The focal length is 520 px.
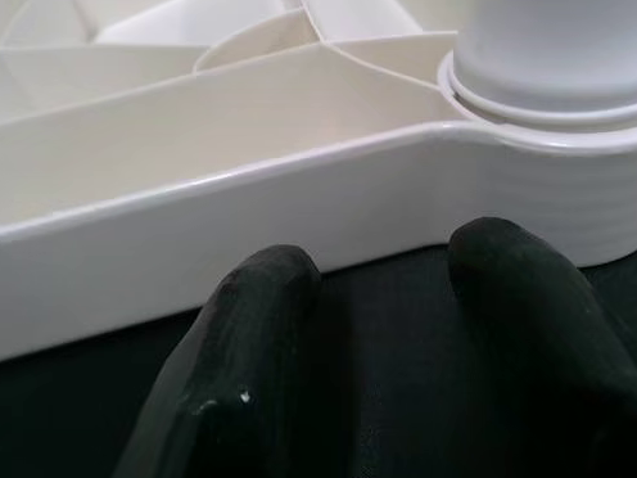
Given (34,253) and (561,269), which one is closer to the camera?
(561,269)

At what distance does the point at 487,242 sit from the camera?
0.080 meters

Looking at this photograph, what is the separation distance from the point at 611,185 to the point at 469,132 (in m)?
0.029

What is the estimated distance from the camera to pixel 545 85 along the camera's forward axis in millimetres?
89

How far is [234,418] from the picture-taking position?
0.058 metres

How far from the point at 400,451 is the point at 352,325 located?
0.085ft

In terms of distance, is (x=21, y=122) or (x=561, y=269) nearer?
(x=561, y=269)

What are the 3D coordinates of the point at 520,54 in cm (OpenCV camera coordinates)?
(3.6, -3.3, 9.0)

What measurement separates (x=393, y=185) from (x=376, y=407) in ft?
0.137

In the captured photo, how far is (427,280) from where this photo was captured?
0.108 metres

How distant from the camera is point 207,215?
98 millimetres

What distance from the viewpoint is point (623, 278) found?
101 mm

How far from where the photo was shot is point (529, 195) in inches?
4.02

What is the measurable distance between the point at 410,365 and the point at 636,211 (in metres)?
0.056

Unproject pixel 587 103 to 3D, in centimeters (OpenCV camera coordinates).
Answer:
(4.7, -2.4, 8.7)

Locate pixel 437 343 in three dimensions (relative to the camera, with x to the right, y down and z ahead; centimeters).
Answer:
(2.3, 2.0, 10.2)

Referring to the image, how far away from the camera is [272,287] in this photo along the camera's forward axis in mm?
75

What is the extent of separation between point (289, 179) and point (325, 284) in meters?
0.028

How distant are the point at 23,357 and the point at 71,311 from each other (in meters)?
0.019

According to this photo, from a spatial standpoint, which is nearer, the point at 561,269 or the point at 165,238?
the point at 561,269

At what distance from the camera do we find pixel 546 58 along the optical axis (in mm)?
88
